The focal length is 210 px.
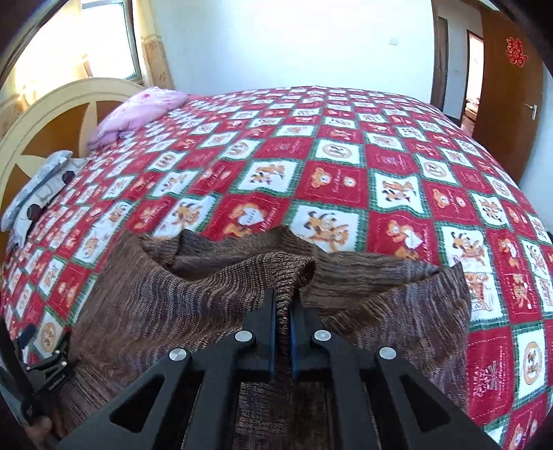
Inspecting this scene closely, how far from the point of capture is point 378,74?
132.5 centimetres

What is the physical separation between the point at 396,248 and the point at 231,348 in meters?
0.195

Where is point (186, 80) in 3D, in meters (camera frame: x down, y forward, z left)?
(-1.607, 1.569, 0.951)

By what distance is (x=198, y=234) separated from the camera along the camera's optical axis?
218mm

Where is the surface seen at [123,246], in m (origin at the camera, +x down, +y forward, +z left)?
(0.012, 0.217, 0.198)

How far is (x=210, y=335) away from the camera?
13.0 centimetres

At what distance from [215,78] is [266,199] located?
2.081 m

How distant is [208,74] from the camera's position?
5.028 feet

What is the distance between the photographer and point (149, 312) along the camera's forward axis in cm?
14.8

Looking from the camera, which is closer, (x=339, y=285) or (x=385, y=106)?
(x=339, y=285)

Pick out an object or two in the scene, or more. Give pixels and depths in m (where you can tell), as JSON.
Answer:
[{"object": "brown striped knit sweater", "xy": [144, 304], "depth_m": 0.152}, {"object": "wooden door", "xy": [508, 83]}]

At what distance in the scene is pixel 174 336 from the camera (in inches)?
5.28

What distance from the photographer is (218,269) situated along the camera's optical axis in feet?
0.605

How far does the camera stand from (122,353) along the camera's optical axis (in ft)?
0.417

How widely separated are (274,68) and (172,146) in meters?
1.648

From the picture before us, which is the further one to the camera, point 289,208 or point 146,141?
point 146,141

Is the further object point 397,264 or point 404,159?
point 404,159

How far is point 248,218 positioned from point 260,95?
0.865 metres
